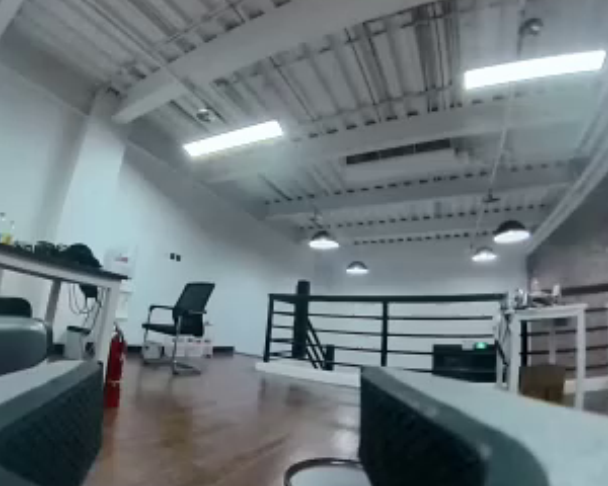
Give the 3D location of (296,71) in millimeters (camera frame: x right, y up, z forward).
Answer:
(-13, 1701, 2800)

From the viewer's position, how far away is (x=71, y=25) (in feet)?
6.05

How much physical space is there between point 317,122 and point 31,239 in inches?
135.54

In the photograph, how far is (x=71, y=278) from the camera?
1.08 metres

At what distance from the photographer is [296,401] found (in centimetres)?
232.8

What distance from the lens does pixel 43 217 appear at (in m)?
2.29

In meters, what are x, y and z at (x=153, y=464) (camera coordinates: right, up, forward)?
(-0.522, -0.866, 0.936)

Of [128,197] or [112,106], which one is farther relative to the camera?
[128,197]

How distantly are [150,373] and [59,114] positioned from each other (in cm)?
283.2

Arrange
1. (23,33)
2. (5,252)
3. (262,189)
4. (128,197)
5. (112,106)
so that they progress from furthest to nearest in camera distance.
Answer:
1. (262,189)
2. (128,197)
3. (112,106)
4. (23,33)
5. (5,252)

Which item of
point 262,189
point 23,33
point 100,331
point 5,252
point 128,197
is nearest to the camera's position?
point 5,252

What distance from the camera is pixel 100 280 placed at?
1.20 meters

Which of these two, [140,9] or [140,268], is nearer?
[140,9]

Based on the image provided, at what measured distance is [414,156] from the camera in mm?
3740

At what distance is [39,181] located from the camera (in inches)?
87.88

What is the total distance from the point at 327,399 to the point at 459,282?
15.695 ft

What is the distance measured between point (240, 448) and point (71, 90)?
3.62 meters

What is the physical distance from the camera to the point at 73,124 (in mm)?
2523

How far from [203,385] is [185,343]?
5.292 feet

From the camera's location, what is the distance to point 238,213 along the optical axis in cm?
541.1

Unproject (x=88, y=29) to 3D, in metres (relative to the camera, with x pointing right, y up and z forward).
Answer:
(-1.892, 1.983, 1.935)

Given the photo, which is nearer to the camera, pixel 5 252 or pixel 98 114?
pixel 5 252

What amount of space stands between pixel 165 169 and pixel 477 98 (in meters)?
3.99
